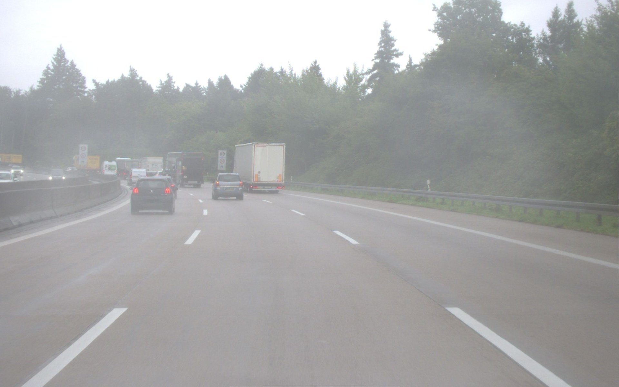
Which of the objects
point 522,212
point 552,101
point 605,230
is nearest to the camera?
point 605,230

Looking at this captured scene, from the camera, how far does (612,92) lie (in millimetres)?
51247

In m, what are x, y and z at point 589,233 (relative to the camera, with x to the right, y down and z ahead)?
(7.42, 1.16, 29.02)

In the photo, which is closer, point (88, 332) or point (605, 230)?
point (88, 332)

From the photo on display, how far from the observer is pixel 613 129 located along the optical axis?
50.2 metres

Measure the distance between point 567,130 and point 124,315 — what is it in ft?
168

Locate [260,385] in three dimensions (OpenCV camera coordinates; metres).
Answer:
(-0.34, 1.42, 8.05)

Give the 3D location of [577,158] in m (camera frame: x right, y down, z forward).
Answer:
(11.87, -1.35, 48.49)

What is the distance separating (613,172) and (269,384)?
3747 centimetres

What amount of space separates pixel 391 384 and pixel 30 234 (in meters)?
20.4

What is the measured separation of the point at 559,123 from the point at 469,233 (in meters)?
35.1

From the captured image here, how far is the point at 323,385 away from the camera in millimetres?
8132

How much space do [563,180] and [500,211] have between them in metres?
7.98

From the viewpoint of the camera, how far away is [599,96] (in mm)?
54419

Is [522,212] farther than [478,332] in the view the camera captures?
Yes

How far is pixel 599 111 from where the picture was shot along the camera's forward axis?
53263mm

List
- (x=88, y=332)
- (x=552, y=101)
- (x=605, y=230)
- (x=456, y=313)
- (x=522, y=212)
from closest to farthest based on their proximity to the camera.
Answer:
1. (x=88, y=332)
2. (x=456, y=313)
3. (x=605, y=230)
4. (x=522, y=212)
5. (x=552, y=101)

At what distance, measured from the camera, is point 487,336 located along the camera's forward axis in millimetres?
10616

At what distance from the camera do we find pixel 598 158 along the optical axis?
44951 millimetres

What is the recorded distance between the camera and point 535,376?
8423mm

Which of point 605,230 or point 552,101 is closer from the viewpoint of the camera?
point 605,230

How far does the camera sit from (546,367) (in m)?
8.84

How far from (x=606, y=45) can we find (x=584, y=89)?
230 cm
